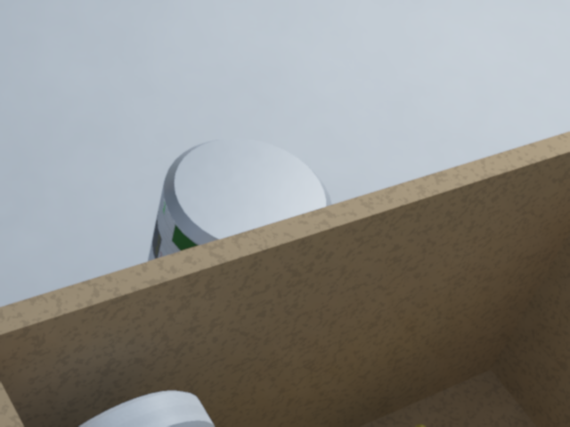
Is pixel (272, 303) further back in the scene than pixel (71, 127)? no
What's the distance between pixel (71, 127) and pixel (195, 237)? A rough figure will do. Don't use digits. two hundred eleven millimetres
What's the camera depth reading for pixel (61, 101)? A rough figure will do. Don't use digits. six hundred seventy-one millimetres
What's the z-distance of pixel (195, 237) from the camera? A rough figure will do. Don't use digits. four hundred seventy-four millimetres
